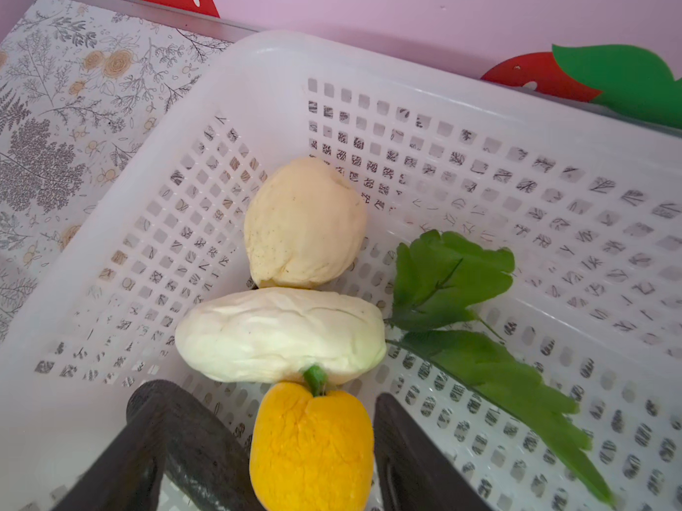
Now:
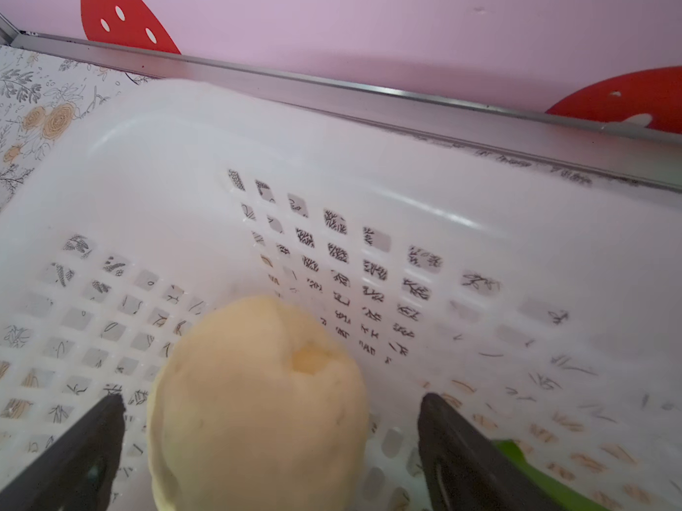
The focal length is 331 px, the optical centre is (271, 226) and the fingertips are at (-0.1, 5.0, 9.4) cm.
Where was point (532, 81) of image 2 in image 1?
[472, 56]
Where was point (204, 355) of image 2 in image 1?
[289, 176]
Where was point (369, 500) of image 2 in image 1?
[362, 278]
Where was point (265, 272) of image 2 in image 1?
[308, 151]
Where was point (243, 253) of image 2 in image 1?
[297, 140]
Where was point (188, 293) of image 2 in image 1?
[260, 166]
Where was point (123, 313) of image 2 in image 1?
[231, 167]
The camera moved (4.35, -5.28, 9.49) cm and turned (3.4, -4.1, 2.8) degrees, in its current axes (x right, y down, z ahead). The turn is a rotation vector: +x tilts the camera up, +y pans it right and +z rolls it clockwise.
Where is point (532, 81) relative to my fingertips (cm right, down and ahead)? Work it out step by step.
Match in image 1: (472, 56)
Lens distortion: small
With the camera's turn undone = (472, 56) rotated by (-3.4, 4.1, -2.8) degrees = (491, 63)
Disparity in x = 491 - 532 = -41 px
Pixels from centre = 491 - 271 = 220 px
Depth = (focal length × move right - pixels from centre × move ahead) / disparity = (331 × 4.35 - 220 × 9.49) / (-41) = (1439.85 - 2087.8) / (-41) = -647.95 / (-41) = 15.8 cm
Right of the camera ≈ 12.5 cm
Down from the camera ≈ -6.5 cm
From the fingertips = (right, down, depth) - fingertips = (12.5, -6.5, 15.8) - (-0.1, 5.0, 9.4) = (12.6, -11.5, 6.4) cm
Would closing now pinch that exact spot? no
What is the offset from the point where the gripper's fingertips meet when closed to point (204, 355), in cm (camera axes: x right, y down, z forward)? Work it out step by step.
Match in image 1: (289, 176)
Lens distortion: small, but non-square pixels can throw off triangulation
Depth by eye ≈ 9.8 cm
Right of the camera ≈ -2.0 cm
Down from the camera ≈ 3.6 cm
From the fingertips = (right, down, depth) - fingertips = (-2.0, 3.6, 9.8) - (-0.1, 5.0, 9.4) = (-1.9, -1.4, 0.4) cm
Would closing now pinch that exact spot? maybe
